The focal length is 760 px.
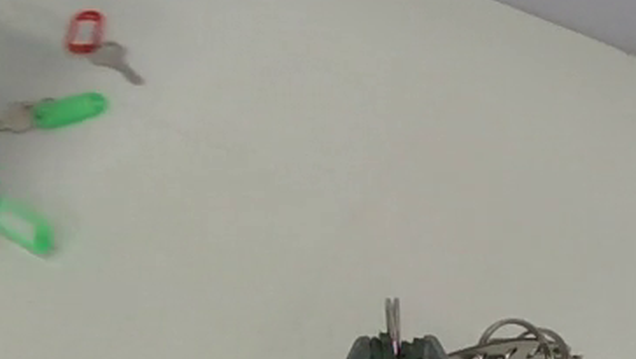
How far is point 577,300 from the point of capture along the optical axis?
44.7cm

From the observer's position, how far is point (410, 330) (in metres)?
0.434

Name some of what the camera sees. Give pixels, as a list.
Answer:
- grey keyring (393, 316)

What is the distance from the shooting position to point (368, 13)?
62.3cm

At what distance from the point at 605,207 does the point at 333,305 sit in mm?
200

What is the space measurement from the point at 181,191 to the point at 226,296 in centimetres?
8.6

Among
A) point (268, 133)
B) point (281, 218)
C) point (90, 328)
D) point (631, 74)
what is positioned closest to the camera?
point (90, 328)

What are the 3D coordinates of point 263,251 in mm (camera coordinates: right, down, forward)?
(-32, 45, 470)

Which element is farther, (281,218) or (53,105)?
(53,105)

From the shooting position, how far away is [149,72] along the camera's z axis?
57.2cm

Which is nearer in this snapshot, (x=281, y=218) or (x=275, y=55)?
(x=281, y=218)

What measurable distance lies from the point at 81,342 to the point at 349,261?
16.0 centimetres

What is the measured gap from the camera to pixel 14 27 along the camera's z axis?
1.974ft

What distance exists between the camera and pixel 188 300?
1.466ft

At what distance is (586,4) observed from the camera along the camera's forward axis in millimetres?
586

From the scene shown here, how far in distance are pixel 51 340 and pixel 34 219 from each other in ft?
0.290

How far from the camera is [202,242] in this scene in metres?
0.473

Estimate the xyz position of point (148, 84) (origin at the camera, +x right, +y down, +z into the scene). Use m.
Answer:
(-0.118, -0.065, 0.563)
